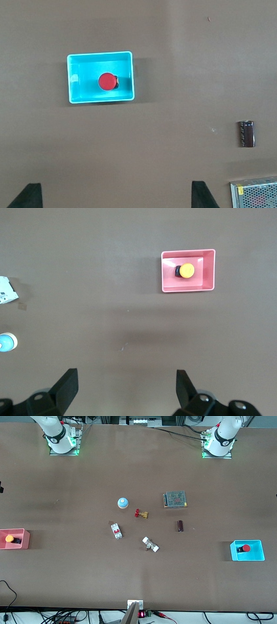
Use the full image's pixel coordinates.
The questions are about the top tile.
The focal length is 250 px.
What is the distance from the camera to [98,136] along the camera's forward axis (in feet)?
2.06

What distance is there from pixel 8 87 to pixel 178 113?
426 millimetres

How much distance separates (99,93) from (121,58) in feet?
0.33

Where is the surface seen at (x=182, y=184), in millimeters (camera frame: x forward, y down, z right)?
(634, 196, 107)

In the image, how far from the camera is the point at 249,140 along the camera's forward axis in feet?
2.03

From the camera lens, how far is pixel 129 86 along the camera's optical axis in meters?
0.63

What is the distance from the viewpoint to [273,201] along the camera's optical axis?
617mm

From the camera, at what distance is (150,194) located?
0.63 meters

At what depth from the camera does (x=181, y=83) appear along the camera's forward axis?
2.060 feet

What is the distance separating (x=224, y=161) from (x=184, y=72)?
240 millimetres

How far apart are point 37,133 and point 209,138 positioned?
0.43 m

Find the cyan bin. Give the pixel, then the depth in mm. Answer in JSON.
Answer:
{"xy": [86, 87], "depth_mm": 625}

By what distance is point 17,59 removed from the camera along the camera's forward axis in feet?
2.04

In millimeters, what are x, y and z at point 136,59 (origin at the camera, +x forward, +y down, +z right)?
(625, -110, -5)

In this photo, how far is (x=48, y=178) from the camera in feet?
2.07

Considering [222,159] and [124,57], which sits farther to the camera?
[222,159]
